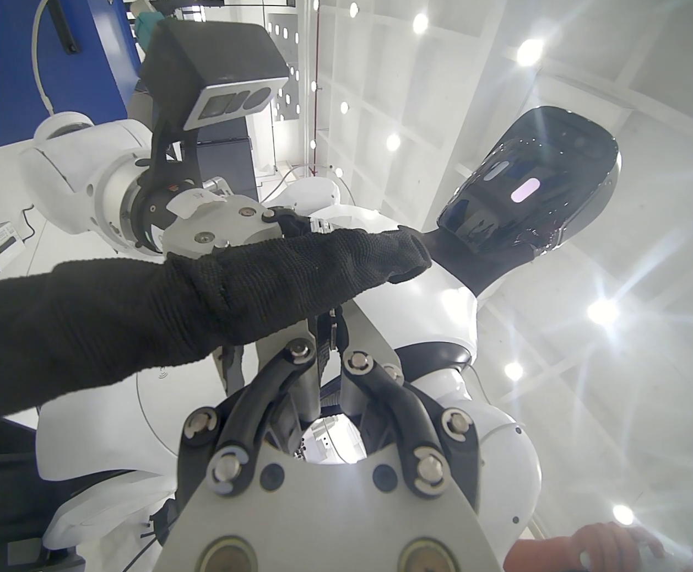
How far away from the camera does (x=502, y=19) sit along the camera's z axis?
3.133 meters

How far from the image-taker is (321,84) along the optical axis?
6.113 meters

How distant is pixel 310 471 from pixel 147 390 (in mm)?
368

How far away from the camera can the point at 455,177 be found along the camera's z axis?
4520 mm

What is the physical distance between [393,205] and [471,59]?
103.55 inches

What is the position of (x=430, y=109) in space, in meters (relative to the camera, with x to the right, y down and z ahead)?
(1.381, -2.890, 4.341)

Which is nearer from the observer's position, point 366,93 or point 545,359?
point 545,359

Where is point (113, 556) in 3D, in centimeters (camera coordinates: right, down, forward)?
(-110.0, 128.7, 100.2)

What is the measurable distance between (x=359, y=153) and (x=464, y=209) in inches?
246.12

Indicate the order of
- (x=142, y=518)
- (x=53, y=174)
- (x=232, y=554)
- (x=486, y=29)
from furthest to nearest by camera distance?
(x=486, y=29) > (x=142, y=518) > (x=53, y=174) > (x=232, y=554)

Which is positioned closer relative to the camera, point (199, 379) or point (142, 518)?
point (199, 379)

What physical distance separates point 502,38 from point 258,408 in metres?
5.023

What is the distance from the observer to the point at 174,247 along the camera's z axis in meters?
0.145

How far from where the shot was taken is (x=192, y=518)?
0.156ft

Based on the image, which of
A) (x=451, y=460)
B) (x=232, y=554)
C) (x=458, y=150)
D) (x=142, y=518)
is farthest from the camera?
(x=458, y=150)

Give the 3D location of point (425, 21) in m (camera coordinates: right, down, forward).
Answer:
(1.212, -4.024, 3.866)

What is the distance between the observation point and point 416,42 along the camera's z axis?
13.406ft

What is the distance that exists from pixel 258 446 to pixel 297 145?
7.667 m

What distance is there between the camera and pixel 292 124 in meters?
6.340

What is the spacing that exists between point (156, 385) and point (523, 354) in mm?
4527

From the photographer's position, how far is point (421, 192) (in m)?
4.968

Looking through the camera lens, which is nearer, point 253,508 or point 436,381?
point 253,508

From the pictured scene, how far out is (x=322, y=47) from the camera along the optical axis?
223.94 inches
